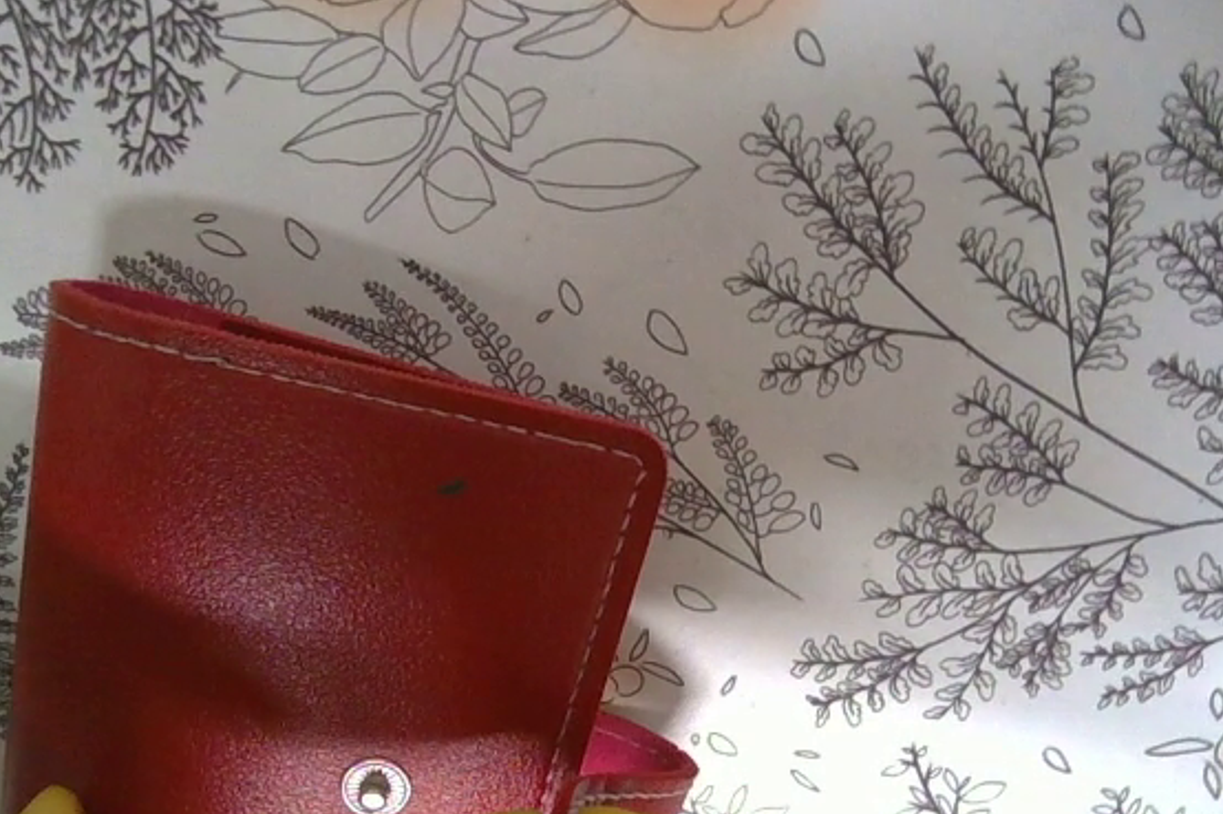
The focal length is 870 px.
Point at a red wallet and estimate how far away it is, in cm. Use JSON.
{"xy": [330, 574], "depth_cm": 10.0}
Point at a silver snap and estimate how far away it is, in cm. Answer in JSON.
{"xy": [374, 784], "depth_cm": 10.7}
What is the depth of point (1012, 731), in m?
0.126
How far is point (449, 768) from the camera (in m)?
0.108
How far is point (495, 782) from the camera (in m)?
0.109
